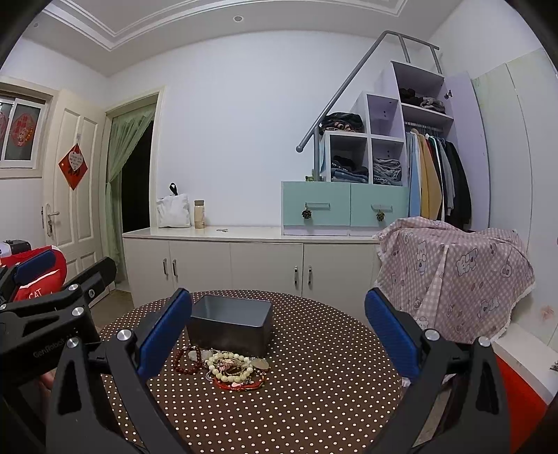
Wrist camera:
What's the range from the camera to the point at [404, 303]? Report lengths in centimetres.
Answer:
78
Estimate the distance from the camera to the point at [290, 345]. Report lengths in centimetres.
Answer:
34
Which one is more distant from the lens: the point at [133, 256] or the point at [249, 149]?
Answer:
point at [249, 149]
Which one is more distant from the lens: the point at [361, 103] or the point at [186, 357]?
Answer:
point at [361, 103]
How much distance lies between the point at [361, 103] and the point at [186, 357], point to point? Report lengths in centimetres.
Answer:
140
